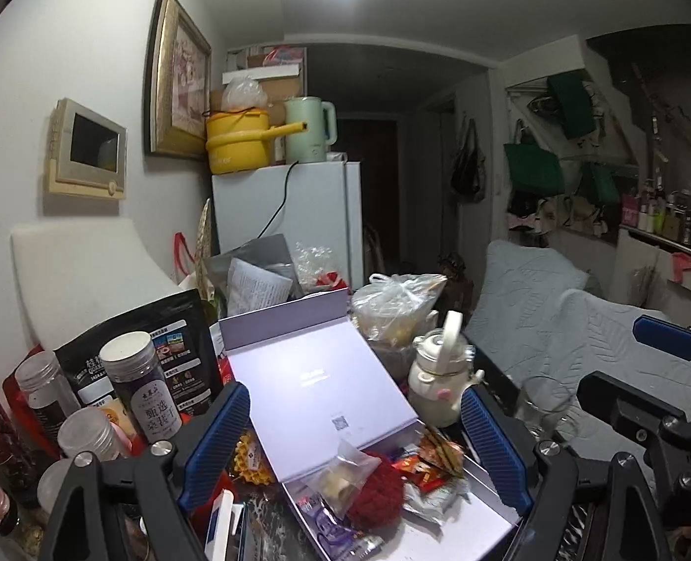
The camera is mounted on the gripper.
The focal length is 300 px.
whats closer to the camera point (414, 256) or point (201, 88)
point (201, 88)
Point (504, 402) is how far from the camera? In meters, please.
around 0.49 metres
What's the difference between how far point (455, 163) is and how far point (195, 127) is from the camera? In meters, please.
around 1.34 metres
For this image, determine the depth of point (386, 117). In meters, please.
around 3.50 metres
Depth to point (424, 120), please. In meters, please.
around 3.10 metres
